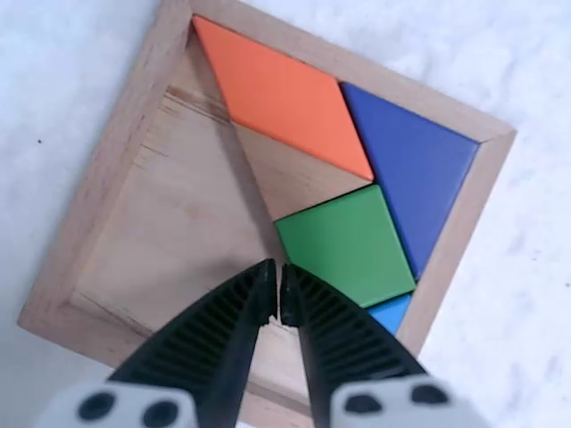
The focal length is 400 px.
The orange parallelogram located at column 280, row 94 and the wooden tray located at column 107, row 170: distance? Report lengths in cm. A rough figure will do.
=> 6
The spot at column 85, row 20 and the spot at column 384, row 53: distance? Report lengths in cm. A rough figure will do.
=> 10
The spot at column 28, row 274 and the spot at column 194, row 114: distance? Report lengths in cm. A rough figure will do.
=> 8
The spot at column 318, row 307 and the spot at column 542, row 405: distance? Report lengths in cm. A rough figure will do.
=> 10
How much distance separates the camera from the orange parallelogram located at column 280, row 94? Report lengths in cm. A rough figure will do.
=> 13
